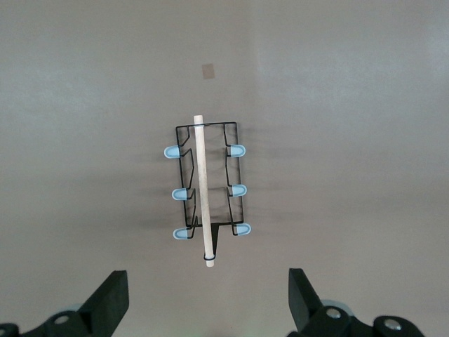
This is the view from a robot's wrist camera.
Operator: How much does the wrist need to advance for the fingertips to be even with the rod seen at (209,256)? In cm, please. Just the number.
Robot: 29.1
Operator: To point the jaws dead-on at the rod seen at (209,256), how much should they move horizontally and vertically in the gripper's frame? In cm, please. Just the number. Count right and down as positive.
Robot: -2.0, 10.9
